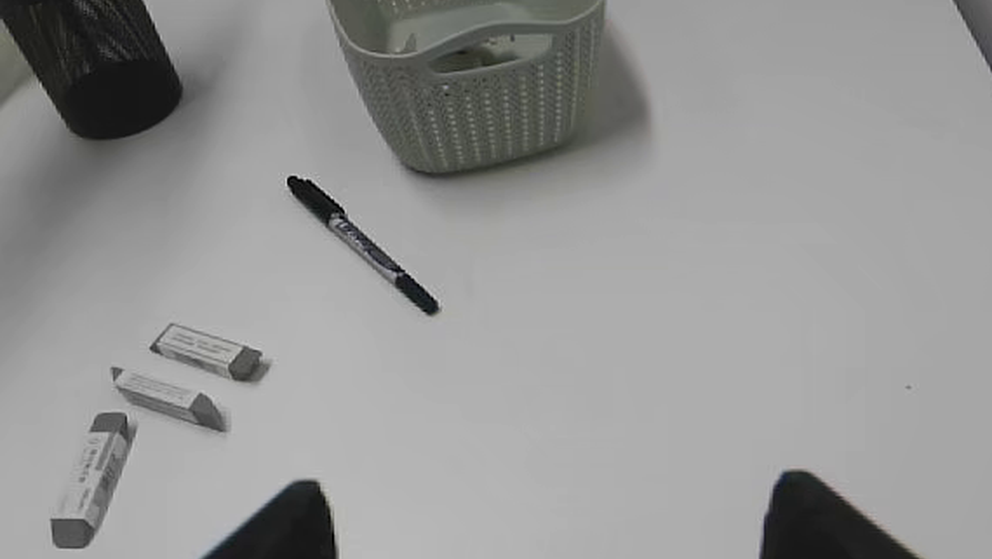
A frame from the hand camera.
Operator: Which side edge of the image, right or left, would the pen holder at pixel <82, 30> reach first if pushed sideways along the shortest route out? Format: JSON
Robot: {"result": "left"}
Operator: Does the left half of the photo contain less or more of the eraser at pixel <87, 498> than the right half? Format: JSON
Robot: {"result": "more"}
